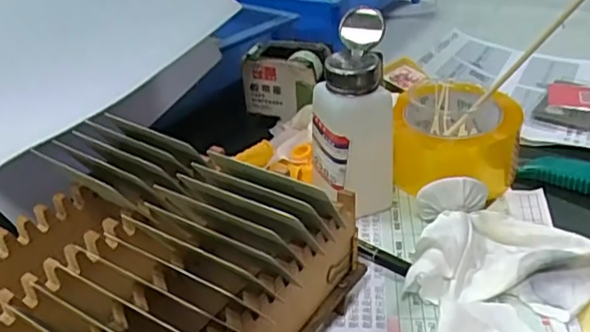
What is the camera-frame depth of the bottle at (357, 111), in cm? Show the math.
Edge pixels: (356, 7), (356, 216)
Physical size across the view ~ 15.7 cm
Apparent size = 216 - 7 = 209 px
Focal length ~ 580 px
Distance = focal length * physical size / apparent size = 580 * 15.7 / 209 = 43.6 cm
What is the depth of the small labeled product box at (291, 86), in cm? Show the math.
Edge pixels: (241, 75), (323, 75)
Physical size across the view ~ 8.0 cm
Apparent size = 323 - 241 = 82 px
Distance = focal length * physical size / apparent size = 580 * 8.0 / 82 = 56.6 cm
